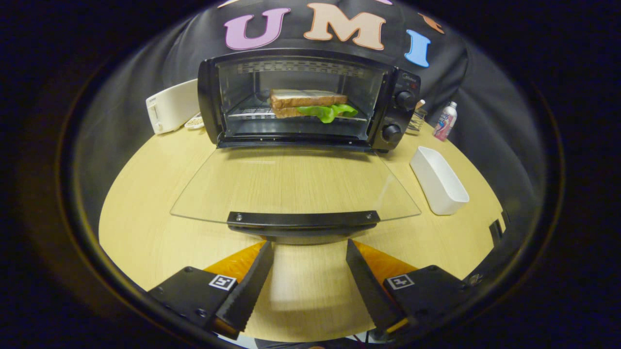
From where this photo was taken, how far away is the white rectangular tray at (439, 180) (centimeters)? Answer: 18.9
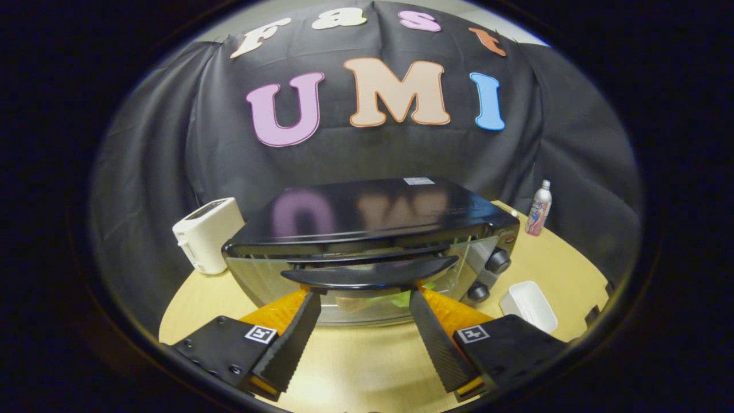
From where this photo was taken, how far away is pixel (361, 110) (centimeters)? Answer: 52.0
